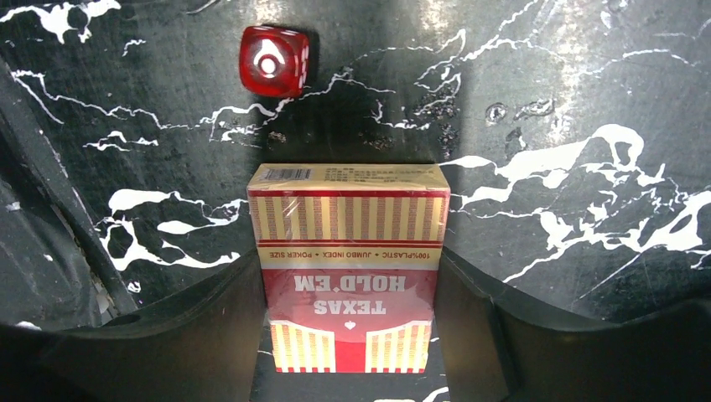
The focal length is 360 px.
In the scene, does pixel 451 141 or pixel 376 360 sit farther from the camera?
pixel 376 360

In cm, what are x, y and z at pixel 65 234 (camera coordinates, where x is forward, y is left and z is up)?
(15.9, 12.8, -1.3)

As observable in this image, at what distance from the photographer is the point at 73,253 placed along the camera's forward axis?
162mm

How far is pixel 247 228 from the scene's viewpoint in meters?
0.149

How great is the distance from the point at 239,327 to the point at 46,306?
14.0cm

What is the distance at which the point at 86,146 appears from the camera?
0.435 feet

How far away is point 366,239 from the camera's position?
0.123 meters

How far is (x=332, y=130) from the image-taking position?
5.06 inches

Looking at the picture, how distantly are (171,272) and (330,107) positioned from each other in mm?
104

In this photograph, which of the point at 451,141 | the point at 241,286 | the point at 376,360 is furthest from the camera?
the point at 376,360

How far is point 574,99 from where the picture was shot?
122mm

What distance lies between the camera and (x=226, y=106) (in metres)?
0.125

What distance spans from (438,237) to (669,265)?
4.44 inches

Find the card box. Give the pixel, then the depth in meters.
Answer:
(347, 250), 0.125 meters

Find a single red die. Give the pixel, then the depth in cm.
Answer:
[273,61], 10.1 cm

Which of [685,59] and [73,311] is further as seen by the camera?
[73,311]

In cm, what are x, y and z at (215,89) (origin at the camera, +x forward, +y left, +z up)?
(12.2, 4.8, 3.9)

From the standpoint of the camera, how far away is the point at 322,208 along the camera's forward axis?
0.385 feet

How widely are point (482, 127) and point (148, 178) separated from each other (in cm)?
12.6
